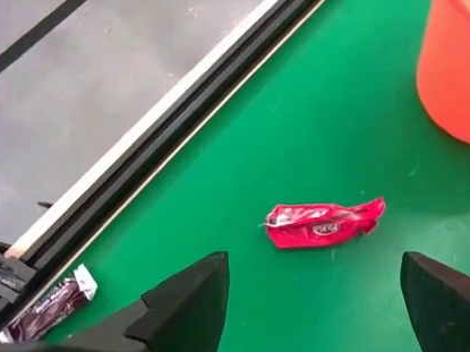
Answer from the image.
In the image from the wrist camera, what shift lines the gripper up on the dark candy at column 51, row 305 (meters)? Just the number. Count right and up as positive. -0.178, -0.098
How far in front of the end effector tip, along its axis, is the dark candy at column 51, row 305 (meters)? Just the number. 0.122
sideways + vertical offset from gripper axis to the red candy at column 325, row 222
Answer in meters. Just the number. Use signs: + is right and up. +0.017, -0.046
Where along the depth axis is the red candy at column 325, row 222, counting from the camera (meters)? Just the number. 0.266
